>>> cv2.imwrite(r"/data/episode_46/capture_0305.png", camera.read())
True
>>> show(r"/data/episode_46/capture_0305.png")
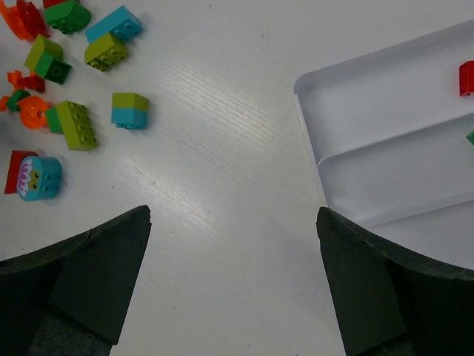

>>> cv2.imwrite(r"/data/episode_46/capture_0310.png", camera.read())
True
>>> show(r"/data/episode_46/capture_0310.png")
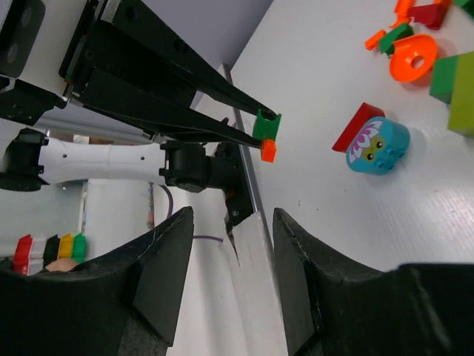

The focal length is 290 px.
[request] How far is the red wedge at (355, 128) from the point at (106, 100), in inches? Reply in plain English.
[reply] In the real scene, the red wedge at (355, 128) and the point at (106, 100) are separated by 10.1 inches, point to point.
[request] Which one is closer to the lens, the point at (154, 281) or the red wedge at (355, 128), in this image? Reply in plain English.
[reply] The point at (154, 281) and the red wedge at (355, 128) differ in depth, and the closer of them is the point at (154, 281).
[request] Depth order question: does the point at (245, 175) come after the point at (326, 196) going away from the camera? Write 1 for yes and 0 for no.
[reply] 1
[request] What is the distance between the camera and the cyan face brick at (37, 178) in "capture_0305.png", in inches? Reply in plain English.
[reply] Seen from the camera, the cyan face brick at (37, 178) in "capture_0305.png" lies at a depth of 15.3 inches.
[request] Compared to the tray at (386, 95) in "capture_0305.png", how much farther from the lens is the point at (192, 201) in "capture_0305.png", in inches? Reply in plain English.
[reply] The offset in depth of the point at (192, 201) in "capture_0305.png" relative to the tray at (386, 95) in "capture_0305.png" is 2.2 inches.
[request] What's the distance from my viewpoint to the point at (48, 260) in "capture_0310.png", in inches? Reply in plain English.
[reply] The point at (48, 260) in "capture_0310.png" is at a depth of 81.2 inches.
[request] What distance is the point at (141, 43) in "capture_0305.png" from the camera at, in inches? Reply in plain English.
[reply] From the lens, the point at (141, 43) in "capture_0305.png" is about 15.2 inches away.
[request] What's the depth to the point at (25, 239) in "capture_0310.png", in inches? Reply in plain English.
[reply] The point at (25, 239) in "capture_0310.png" appears at a camera distance of 82.1 inches.
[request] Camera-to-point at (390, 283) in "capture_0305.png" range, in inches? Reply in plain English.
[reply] Along the camera's viewing axis, the point at (390, 283) in "capture_0305.png" is 2.9 inches out.
